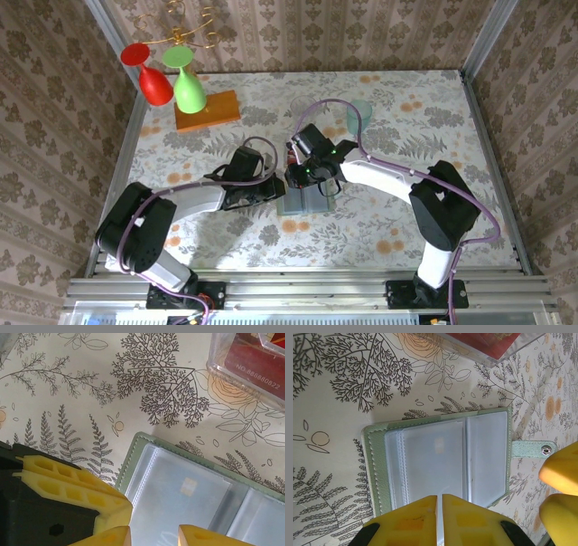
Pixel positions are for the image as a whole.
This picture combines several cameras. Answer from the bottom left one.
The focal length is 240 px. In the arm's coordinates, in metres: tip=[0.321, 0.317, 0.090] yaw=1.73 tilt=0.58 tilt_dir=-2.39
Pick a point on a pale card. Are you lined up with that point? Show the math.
Pale card: at (177, 495)
Spot straight below the gripper: (188, 504)
Error right in the picture ≈ -0.006 m
Error up in the picture ≈ 0.005 m
Picture right, in the arm's axes = (cos(yaw), sin(yaw)) = (cos(1.73), sin(1.73)) = (-0.159, 0.987)
Picture up, in the arm's axes = (-sin(yaw), cos(yaw)) = (-0.987, -0.159)
Move = error right * picture right + error up * picture up = -0.006 * (-0.159, 0.987) + 0.005 * (-0.987, -0.159) = (-0.004, -0.007) m
New position = tip + move = (0.321, 0.317) + (-0.004, -0.007) = (0.317, 0.310) m
Distance to move = sqrt((-0.004)^2 + (-0.007)^2) = 0.008 m
Lined up (within 0.02 m)? 0.008 < 0.02, so yes
